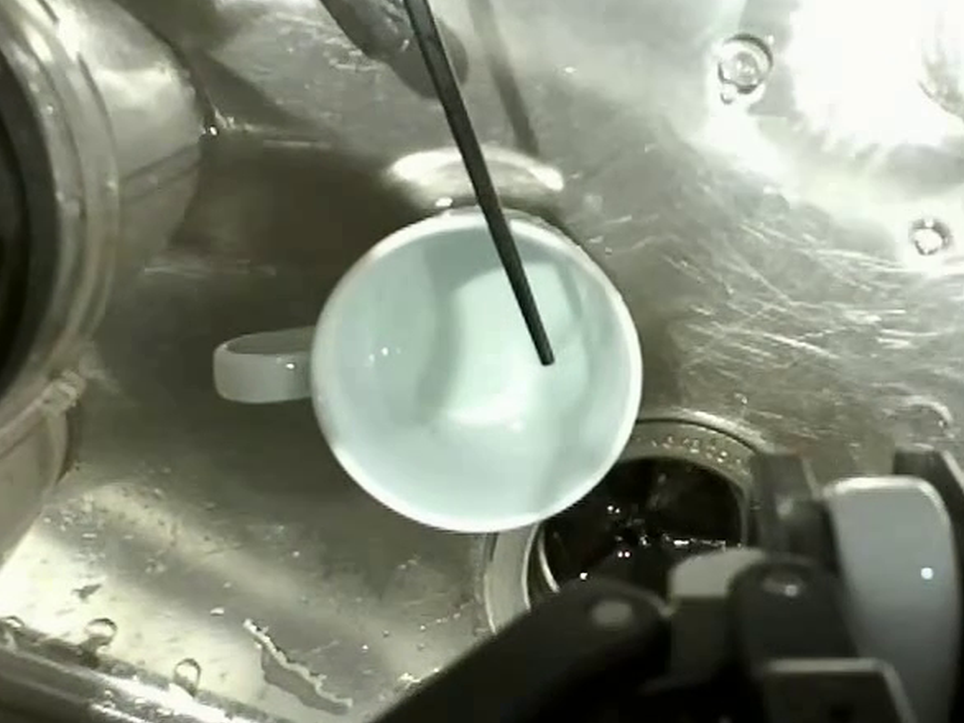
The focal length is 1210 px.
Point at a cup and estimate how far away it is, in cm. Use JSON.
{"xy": [474, 433], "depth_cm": 37.9}
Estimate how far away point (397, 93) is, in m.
0.37
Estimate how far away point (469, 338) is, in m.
0.38
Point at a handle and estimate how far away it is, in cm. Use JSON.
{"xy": [262, 359], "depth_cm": 32.4}
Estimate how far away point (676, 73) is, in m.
0.37
